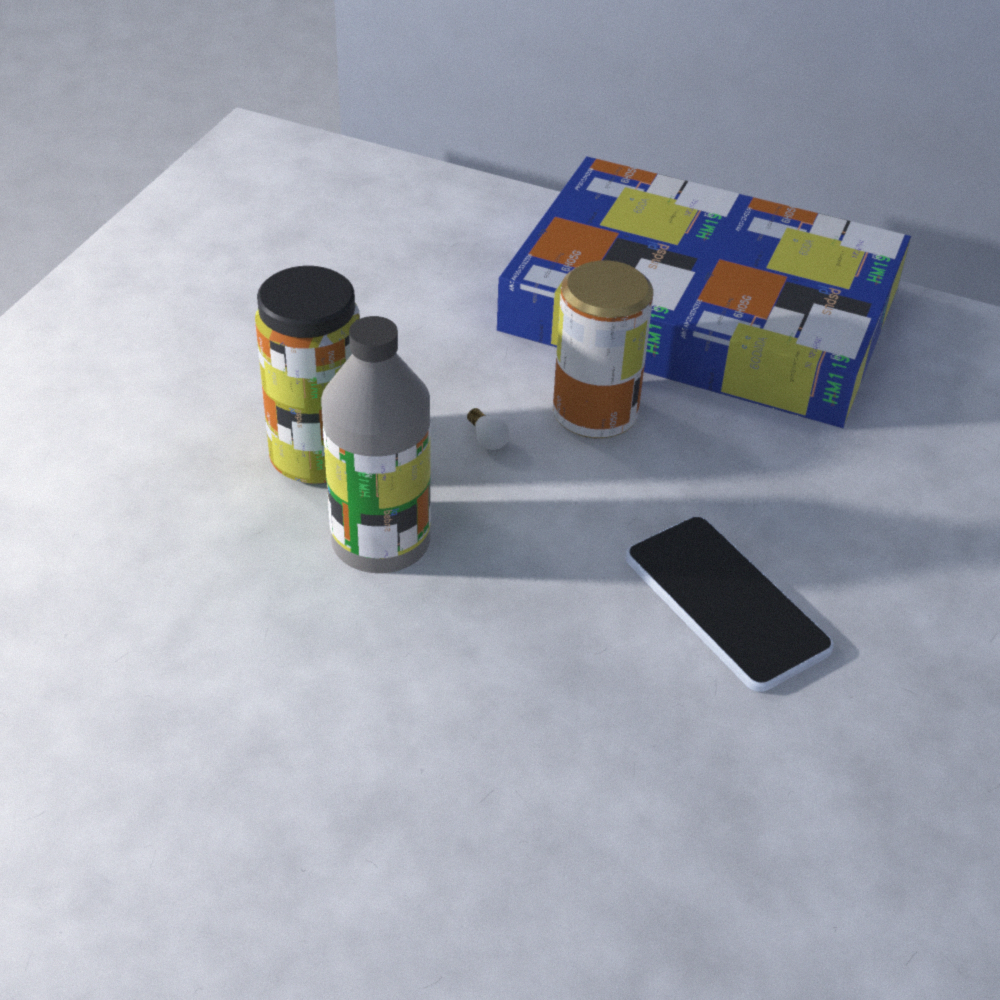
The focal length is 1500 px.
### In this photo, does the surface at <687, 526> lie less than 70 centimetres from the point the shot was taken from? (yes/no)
no

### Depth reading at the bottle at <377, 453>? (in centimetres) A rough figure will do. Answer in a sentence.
I'd say 95 centimetres.

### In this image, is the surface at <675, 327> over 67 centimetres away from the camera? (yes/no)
yes

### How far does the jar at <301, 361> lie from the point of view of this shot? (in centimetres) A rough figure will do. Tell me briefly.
100 centimetres from the camera.

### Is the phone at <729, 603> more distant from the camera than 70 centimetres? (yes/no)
yes

